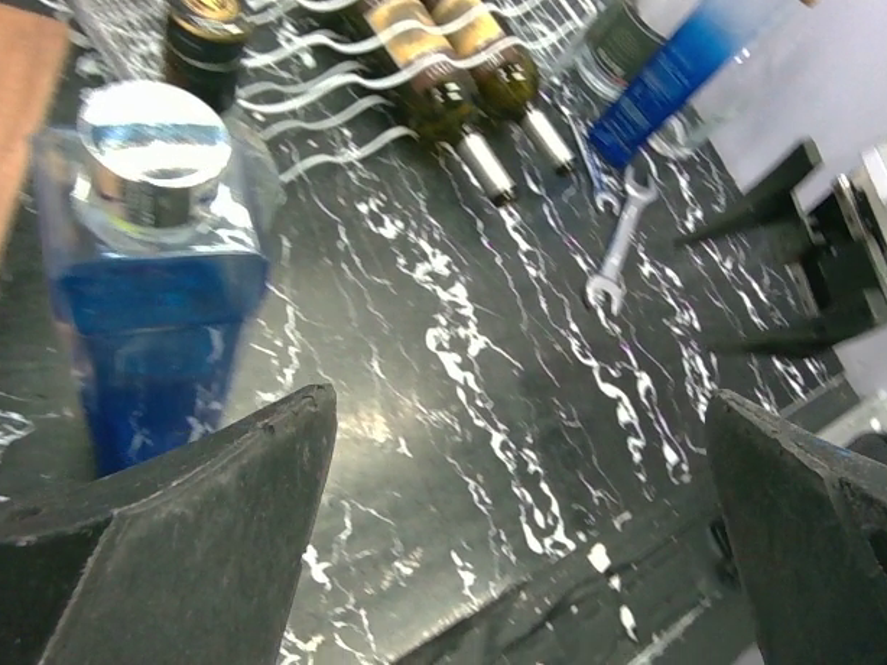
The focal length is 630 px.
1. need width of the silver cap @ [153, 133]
3.7 cm
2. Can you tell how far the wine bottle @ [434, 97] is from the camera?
56.3 cm
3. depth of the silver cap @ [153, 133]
16.7 cm
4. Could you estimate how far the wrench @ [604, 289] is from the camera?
65.2 cm
